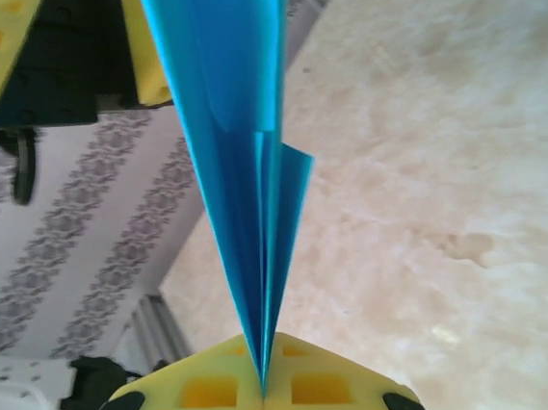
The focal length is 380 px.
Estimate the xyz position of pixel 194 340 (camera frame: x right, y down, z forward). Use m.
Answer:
(-0.111, 0.189, 0.522)

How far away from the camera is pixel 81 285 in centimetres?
67.3

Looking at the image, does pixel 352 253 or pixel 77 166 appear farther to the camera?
pixel 77 166

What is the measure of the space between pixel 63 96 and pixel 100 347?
2.249ft

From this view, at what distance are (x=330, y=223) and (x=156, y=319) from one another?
371mm

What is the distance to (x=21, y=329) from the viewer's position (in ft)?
2.121

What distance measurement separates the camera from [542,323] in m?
0.247

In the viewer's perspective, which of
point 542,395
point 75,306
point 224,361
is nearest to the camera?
point 224,361

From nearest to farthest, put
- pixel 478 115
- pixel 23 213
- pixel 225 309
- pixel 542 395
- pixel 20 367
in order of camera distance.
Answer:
1. pixel 542 395
2. pixel 478 115
3. pixel 20 367
4. pixel 225 309
5. pixel 23 213

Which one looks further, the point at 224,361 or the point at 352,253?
the point at 352,253

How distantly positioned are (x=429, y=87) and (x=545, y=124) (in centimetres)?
13.9

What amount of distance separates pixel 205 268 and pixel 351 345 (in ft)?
1.013

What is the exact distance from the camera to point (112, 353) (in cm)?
70.2

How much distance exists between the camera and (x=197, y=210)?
0.740 meters

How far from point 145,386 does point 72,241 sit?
675mm

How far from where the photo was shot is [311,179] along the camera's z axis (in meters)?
0.503

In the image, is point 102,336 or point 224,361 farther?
point 102,336

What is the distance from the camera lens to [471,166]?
340mm

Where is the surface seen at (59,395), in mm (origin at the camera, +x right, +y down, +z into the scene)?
(-226, 200, 387)

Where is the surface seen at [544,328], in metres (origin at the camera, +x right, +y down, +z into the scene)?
(0.174, 0.080, 0.245)

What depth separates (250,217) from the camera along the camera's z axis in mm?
70

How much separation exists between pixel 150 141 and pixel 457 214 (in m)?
0.527

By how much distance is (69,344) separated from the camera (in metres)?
0.687
